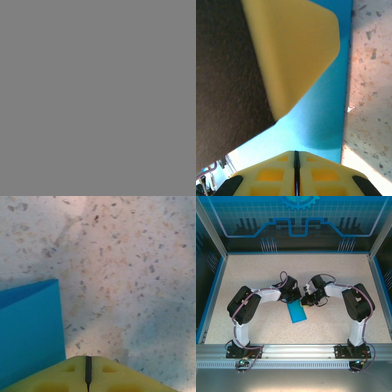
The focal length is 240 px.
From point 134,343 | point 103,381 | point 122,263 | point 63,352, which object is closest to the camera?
point 103,381

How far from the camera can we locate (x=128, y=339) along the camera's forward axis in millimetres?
131

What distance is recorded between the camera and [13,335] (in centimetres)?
7.9

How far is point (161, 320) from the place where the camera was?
0.474 ft

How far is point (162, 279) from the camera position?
0.443ft

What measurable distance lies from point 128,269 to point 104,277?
0.015 metres

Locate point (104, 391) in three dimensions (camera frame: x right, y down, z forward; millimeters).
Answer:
(2, 27, 67)

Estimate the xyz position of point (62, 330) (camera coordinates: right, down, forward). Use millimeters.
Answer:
(-13, 14, 90)

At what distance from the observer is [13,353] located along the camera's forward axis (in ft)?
0.262

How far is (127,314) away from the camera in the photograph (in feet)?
0.409

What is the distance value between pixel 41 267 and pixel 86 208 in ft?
0.097

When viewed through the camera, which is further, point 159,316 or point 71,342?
point 159,316

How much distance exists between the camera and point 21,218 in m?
0.079

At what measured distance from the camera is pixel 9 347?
79 mm

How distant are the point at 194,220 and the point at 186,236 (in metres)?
0.011

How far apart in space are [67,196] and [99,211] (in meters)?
0.016

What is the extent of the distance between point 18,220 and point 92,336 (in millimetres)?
62

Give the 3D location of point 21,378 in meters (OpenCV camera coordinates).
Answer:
(-0.026, 0.029, 0.083)

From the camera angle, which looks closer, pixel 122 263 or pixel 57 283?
pixel 57 283

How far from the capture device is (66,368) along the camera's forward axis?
0.080 m

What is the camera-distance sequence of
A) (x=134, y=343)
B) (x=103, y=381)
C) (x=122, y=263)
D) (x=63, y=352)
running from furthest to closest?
(x=134, y=343), (x=122, y=263), (x=63, y=352), (x=103, y=381)

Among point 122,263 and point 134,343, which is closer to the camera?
point 122,263

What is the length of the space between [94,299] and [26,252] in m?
0.038
